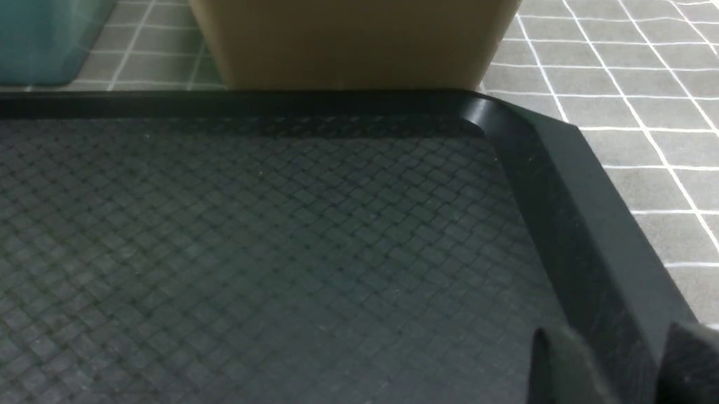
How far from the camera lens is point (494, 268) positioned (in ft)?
0.94

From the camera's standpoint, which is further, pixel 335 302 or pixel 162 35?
pixel 162 35

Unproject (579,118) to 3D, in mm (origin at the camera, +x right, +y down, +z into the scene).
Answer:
(143, -54, 401)

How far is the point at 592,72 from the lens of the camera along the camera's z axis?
44.5 cm

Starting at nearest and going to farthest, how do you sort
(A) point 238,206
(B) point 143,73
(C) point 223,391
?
(C) point 223,391
(A) point 238,206
(B) point 143,73

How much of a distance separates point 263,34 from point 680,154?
10.18 inches

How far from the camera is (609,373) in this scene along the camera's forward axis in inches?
9.10

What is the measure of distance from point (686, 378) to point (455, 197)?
0.23m

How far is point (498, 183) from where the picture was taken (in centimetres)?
33.4

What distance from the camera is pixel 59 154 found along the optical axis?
339mm

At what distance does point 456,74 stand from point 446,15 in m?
0.05

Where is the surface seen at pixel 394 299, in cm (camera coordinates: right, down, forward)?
(1.5, 4.3, 27.3)

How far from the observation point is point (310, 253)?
0.955ft

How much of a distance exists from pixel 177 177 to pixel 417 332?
0.15 meters

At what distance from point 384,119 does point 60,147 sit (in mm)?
176

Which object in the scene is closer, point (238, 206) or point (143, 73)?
point (238, 206)

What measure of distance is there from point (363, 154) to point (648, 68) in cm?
24.4

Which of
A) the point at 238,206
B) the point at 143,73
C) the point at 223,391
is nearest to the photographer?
the point at 223,391

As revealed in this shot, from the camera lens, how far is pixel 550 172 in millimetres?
309

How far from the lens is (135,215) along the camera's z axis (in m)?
0.31

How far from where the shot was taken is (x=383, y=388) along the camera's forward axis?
239 millimetres

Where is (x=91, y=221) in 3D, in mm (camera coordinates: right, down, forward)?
(-125, 9, 302)

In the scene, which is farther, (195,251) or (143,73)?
(143,73)
